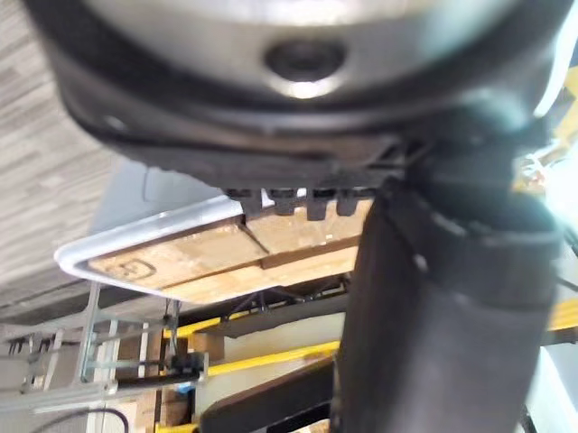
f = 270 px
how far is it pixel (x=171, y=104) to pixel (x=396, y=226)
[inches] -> The real-world distance between pixel (x=171, y=104) and pixel (x=396, y=226) is approximately 1.9 inches.
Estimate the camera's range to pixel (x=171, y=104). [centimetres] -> Relative to the camera, pixel (x=171, y=104) sits at a depth of 4.7 centimetres.
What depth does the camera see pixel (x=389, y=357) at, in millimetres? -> Looking through the camera, pixel (x=389, y=357) is about 54 millimetres away.
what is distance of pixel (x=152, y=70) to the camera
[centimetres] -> Pixel (x=152, y=70) has a depth from the camera of 4.5 centimetres.
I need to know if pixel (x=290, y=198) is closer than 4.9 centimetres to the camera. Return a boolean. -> False
